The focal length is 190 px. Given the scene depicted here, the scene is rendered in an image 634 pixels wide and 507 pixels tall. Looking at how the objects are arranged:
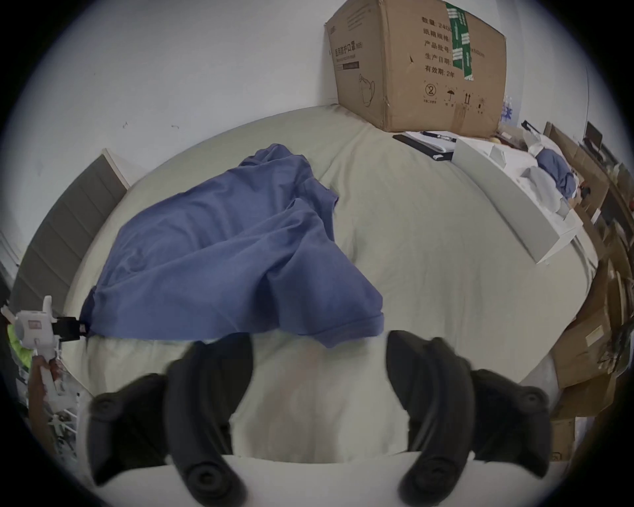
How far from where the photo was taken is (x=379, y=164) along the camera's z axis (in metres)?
0.321

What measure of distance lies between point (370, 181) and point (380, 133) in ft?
0.898

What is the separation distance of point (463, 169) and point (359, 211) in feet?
0.877

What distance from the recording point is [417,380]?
0.063 meters

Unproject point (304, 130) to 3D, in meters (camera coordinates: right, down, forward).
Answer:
(-0.037, -0.393, 0.514)

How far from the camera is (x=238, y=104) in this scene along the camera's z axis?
0.735m

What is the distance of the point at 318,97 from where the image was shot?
0.784 metres

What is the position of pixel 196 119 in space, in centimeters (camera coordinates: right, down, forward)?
(-66.3, -74.2, 72.6)

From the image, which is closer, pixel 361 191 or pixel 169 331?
pixel 169 331

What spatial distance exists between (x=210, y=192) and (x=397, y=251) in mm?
339

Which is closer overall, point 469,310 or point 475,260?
point 469,310

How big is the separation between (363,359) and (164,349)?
23.2cm

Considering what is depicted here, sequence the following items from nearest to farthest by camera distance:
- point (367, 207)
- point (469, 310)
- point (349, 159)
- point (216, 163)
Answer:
1. point (469, 310)
2. point (367, 207)
3. point (349, 159)
4. point (216, 163)

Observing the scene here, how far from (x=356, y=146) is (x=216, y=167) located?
38.0 centimetres

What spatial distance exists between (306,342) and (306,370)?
26mm

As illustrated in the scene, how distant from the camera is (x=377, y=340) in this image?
0.152 m

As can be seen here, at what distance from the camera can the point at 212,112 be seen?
72.3 centimetres

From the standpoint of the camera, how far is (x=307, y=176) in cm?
29.5

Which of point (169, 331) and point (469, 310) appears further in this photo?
point (169, 331)

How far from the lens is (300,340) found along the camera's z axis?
0.163 meters

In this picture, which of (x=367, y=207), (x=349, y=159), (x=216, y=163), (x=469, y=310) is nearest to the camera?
(x=469, y=310)

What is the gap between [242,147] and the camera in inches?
20.34

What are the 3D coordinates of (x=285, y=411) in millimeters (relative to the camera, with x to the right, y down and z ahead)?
(-27, 137, 126)
